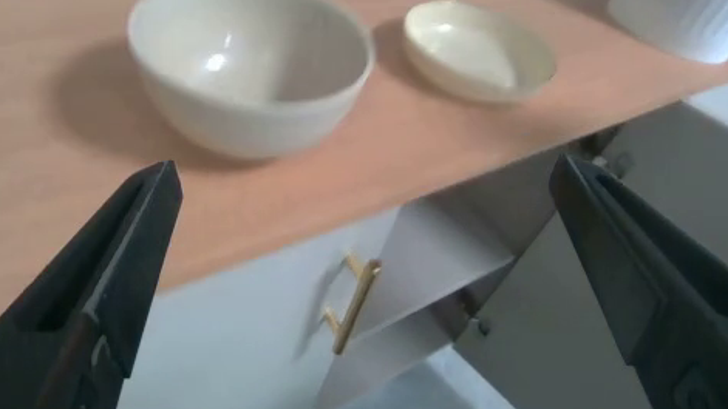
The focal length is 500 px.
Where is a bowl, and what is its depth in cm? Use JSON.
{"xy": [251, 51], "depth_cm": 36.3}
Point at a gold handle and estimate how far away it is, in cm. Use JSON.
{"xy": [365, 270], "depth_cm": 40.5}
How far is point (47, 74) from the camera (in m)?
0.34
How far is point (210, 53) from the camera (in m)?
0.35
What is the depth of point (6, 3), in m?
0.40
